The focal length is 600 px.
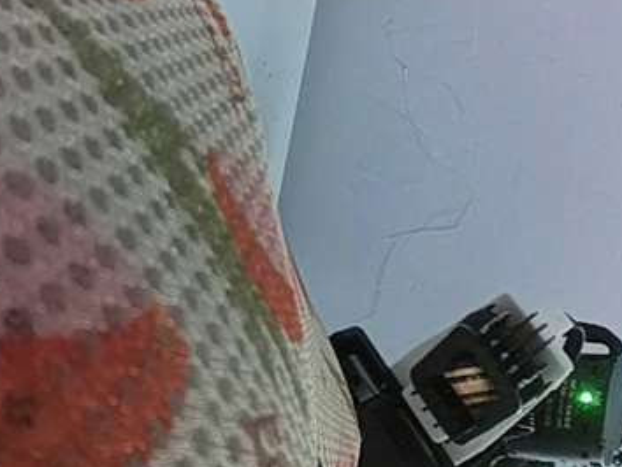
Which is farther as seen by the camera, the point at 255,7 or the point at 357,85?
the point at 357,85

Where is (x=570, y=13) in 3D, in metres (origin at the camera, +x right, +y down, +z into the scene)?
(0.302, -0.245, 0.615)

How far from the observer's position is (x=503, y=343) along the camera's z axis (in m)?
0.179

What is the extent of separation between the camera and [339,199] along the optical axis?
730mm

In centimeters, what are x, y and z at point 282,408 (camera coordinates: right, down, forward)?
(-0.3, 2.2, 7.4)

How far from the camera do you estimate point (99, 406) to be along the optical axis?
0.176ft

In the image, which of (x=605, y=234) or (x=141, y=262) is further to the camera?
(x=605, y=234)

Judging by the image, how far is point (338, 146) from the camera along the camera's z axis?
2.335ft

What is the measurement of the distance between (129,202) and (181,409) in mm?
24

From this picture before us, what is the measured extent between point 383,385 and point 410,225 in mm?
491

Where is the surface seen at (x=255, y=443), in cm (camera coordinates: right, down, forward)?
(-0.6, 2.5, 6.8)

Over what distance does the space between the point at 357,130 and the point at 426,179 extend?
0.329 feet

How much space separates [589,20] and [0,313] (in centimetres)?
70.9

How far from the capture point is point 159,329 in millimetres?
62

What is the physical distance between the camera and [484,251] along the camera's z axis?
2.349 ft

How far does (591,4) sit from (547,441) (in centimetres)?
54.1

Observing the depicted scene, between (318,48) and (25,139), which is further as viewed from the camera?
(318,48)

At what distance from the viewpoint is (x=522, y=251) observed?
27.78 inches

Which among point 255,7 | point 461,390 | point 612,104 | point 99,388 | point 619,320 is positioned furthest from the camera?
point 619,320

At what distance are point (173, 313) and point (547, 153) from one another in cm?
67.7

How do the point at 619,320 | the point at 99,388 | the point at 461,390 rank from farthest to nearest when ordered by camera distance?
the point at 619,320, the point at 461,390, the point at 99,388

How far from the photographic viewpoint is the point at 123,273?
0.200ft

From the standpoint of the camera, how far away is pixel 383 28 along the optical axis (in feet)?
2.169
